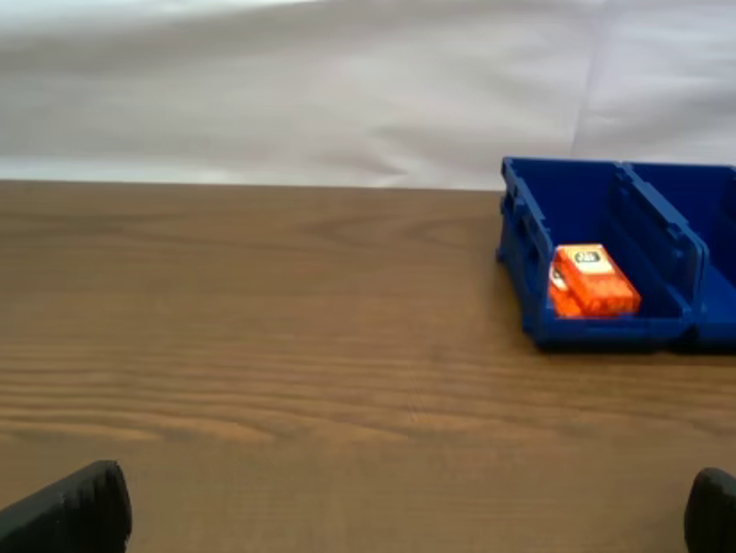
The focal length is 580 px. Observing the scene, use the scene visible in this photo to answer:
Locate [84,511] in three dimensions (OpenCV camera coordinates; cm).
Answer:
(-4.4, 3.6, 9.0)

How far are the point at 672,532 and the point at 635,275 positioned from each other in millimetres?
200

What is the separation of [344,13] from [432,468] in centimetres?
41.0

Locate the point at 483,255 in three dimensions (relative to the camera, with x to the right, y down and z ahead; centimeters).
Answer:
(10.1, -1.8, 49.7)

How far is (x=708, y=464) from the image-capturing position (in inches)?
11.91

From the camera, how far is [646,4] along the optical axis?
51.1 centimetres

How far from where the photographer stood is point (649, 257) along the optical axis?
39.8cm

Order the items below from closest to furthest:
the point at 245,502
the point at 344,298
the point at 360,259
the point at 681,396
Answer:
the point at 245,502, the point at 681,396, the point at 344,298, the point at 360,259

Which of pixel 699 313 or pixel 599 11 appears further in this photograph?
pixel 599 11

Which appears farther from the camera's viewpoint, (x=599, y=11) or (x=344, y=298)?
(x=599, y=11)

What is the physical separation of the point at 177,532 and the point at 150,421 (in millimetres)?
78

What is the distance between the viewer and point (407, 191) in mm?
614

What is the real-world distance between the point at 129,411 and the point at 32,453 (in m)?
0.051

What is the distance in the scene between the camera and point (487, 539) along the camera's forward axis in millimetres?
266

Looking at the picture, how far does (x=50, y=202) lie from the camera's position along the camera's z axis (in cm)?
57.6

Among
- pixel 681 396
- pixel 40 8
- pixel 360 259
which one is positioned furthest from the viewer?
pixel 40 8

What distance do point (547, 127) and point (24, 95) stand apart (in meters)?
0.517

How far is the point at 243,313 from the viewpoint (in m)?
0.422

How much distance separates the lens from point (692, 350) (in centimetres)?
38.6

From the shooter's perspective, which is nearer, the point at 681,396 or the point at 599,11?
the point at 681,396

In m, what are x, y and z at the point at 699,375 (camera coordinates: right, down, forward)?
(0.217, 0.065, 0.365)

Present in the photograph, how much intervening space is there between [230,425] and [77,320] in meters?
0.162

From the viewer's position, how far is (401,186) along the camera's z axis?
617 millimetres
